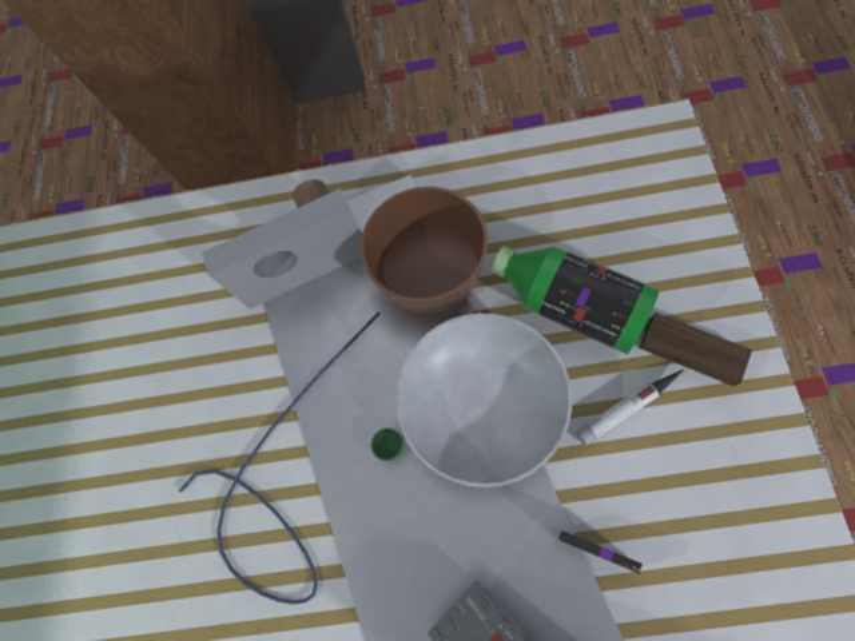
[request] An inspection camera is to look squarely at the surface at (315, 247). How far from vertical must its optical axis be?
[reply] About 90°.
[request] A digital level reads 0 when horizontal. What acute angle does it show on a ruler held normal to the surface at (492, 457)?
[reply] About 58°.
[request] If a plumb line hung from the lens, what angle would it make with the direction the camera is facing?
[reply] About 21°.
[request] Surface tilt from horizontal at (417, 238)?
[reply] About 0°.
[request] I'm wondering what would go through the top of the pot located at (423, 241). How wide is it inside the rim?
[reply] About 4.9 inches.
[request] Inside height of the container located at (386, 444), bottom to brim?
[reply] About 0.4 inches.
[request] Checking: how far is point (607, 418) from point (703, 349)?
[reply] About 4.6 inches.
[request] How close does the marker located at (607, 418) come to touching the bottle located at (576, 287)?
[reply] About 1.4 inches.
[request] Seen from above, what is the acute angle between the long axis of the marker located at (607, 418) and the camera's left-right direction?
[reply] About 32°.
